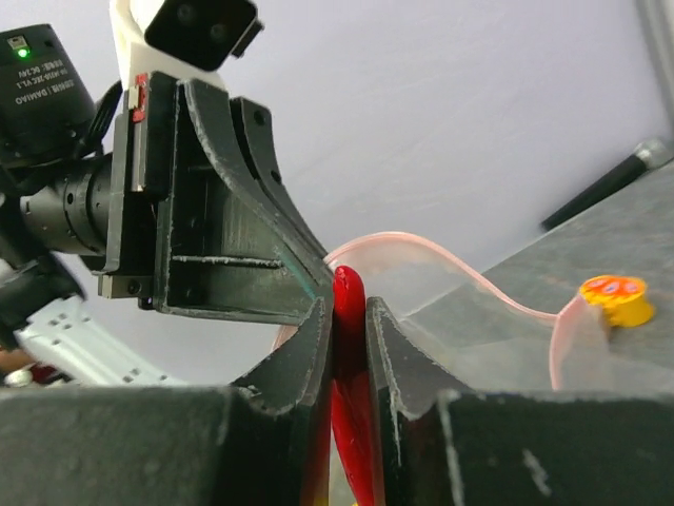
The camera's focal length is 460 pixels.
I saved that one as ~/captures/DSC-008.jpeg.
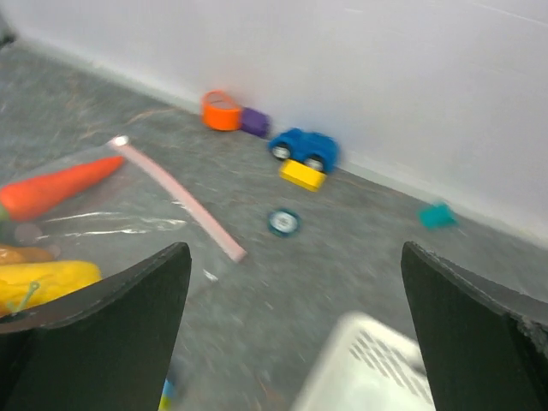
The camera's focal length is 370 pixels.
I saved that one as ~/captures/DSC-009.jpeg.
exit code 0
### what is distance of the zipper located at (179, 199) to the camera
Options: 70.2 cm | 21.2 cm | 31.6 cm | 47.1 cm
47.1 cm

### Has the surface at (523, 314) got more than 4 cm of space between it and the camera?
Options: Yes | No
Yes

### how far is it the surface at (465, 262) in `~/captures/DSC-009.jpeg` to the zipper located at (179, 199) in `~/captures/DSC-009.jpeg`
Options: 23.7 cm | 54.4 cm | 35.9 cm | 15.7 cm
35.9 cm

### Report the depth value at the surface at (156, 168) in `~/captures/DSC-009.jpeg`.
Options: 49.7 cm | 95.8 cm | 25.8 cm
49.7 cm

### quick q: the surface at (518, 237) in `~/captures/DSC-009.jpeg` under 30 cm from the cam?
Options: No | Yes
No

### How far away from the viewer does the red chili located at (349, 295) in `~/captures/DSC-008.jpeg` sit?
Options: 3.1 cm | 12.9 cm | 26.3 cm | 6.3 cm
12.9 cm

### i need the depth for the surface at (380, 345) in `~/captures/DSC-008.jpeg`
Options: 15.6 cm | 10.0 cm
10.0 cm

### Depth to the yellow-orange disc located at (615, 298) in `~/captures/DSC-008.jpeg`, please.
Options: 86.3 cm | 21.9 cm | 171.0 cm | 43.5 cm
43.5 cm

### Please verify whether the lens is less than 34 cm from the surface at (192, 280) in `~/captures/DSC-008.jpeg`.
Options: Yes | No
Yes

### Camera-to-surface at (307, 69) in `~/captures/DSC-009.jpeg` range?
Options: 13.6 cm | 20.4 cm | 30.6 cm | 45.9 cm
45.9 cm

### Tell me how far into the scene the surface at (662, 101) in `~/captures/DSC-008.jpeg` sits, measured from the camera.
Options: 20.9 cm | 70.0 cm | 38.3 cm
70.0 cm

